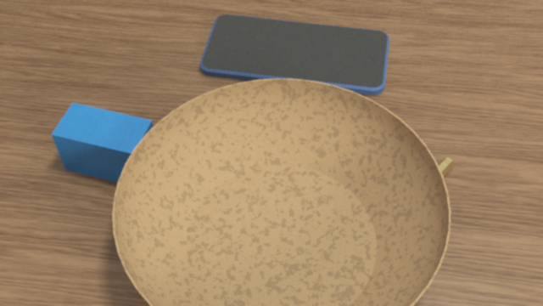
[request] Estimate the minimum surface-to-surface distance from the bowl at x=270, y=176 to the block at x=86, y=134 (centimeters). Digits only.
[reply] 1.3
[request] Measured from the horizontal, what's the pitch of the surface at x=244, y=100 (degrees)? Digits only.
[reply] 66
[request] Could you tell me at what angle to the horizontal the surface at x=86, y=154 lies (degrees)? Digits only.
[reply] 90
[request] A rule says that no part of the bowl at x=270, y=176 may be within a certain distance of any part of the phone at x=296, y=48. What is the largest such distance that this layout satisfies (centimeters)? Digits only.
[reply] 6.1
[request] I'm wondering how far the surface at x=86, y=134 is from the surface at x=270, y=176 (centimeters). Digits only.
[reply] 12.8
